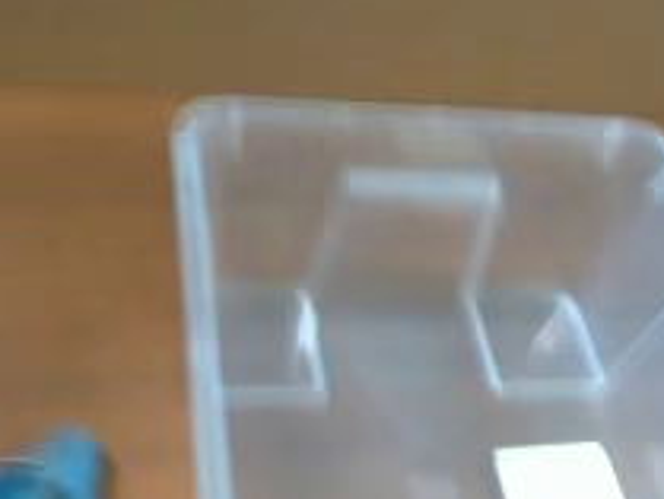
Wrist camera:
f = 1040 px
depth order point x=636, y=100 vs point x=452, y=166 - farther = Point x=636, y=100.
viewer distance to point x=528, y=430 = 22.7 in.
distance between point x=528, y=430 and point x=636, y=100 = 13.0 in.
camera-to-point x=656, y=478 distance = 22.5 in.
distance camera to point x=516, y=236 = 23.7 in.
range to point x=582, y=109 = 31.0 in.
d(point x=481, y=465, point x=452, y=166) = 6.3 in.
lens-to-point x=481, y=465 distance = 21.9 in.
